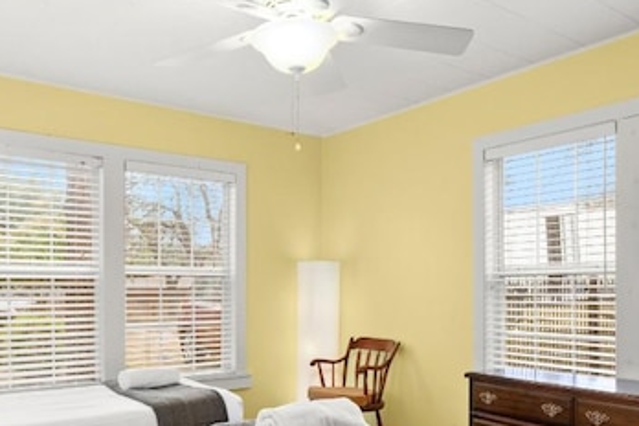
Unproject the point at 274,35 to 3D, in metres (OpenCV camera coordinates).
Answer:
(-0.16, -0.64, 2.39)

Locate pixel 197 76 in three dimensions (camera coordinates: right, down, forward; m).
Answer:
(-0.77, -0.86, 4.12)

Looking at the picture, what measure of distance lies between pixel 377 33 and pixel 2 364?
317 cm

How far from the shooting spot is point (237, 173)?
5075 mm

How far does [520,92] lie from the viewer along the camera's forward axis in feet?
13.0

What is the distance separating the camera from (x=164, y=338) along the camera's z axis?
464cm

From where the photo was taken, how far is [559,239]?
3704mm

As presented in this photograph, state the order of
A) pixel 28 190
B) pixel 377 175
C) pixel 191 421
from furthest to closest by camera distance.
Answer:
pixel 377 175
pixel 28 190
pixel 191 421

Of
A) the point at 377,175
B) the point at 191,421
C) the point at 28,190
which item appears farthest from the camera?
the point at 377,175

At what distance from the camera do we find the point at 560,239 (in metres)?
3.69

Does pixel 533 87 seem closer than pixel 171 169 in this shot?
Yes

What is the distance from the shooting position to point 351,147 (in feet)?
17.4

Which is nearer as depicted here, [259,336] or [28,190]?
[28,190]

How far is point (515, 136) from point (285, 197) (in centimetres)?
208

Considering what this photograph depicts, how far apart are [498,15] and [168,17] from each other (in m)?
1.63

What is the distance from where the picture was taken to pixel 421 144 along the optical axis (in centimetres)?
465

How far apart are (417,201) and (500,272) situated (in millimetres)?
896

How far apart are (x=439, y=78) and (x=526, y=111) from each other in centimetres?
59

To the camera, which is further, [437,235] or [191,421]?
[437,235]

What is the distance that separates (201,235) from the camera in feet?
16.1

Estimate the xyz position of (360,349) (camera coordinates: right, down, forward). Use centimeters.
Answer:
(33, 109, 488)

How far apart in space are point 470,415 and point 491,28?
2.09 meters

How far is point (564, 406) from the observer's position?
293 centimetres
